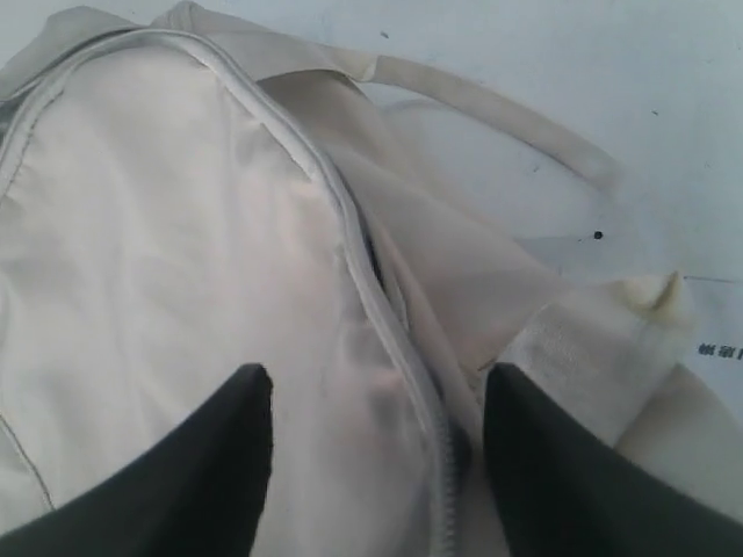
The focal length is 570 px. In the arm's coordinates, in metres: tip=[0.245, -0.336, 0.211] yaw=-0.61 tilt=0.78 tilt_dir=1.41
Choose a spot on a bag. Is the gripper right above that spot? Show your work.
Bag: pixel (215, 209)
Spot straight below the gripper: (526, 432)
Gap right in the image ≈ -0.106 m
Gap up in the image ≈ 0.091 m
Image right, in the arm's axes = (cos(yaw), sin(yaw)) = (cos(-0.61), sin(-0.61)) = (0.820, -0.573)
Image up, in the arm's axes = (-sin(yaw), cos(yaw)) = (0.573, 0.820)
Move = gap right × image right + gap up × image up = -0.106 × (0.820, -0.573) + 0.091 × (0.573, 0.820) = (-0.035, 0.135) m
New position = tip + move = (0.245, -0.336) + (-0.035, 0.135) = (0.210, -0.201) m
Distance to move = √((-0.035)² + 0.135²) = 0.139 m
Lined up (within 0.02 m)? 0.139 ≥ 0.02, so no
